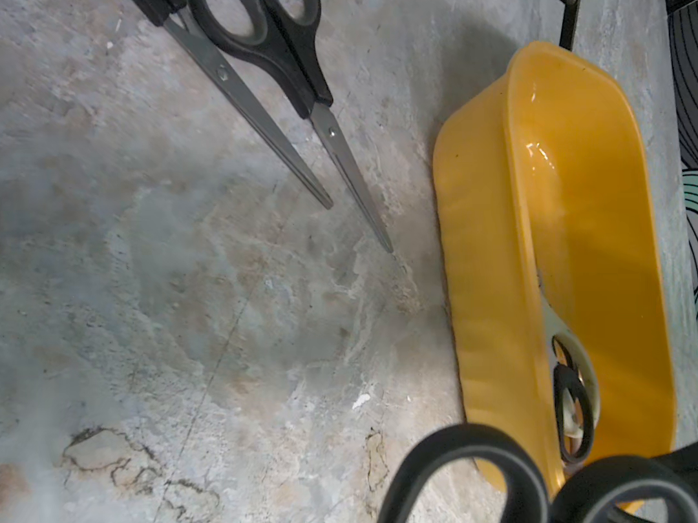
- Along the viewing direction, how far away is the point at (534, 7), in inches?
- ~14.6 in
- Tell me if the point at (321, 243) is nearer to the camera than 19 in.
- yes
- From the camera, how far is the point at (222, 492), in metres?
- ~0.165 m
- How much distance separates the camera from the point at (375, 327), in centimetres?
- ~22.1 cm
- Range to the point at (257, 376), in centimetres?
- ~18.2 cm
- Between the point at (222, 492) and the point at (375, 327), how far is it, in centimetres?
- ~10.0 cm
